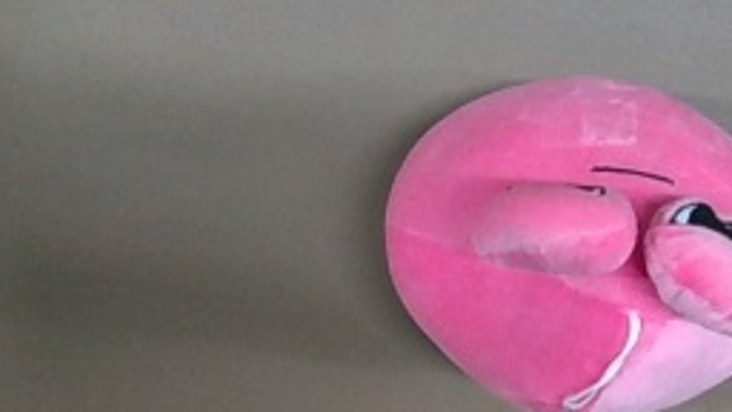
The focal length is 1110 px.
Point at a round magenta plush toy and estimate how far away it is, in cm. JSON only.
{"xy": [590, 241], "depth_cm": 38.9}
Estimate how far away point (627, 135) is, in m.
0.46
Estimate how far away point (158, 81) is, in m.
0.57
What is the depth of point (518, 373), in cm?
48.1
